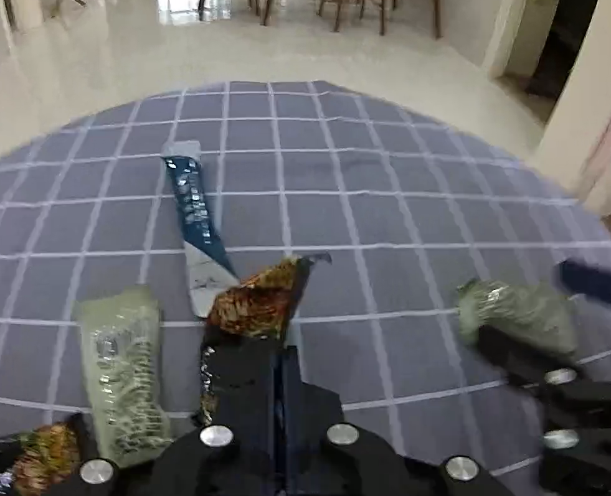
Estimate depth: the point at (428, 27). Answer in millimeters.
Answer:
It's roughly 2560 mm from the lens.
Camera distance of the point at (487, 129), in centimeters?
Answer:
Its depth is about 166.0 cm.
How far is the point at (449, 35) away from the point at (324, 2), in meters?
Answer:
They're about 0.969 m apart.
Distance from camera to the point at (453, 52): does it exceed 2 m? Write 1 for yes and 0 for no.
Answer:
1
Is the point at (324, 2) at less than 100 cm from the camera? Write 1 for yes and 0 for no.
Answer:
0
